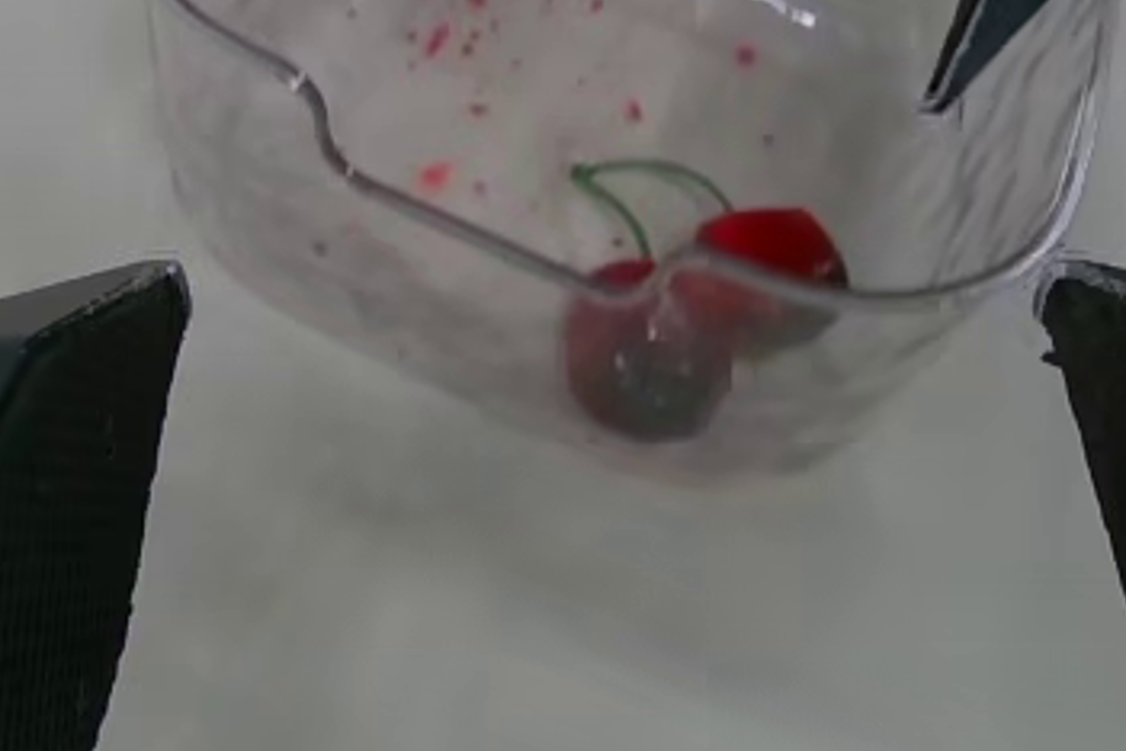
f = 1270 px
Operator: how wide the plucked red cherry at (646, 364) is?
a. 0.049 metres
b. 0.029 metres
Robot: b
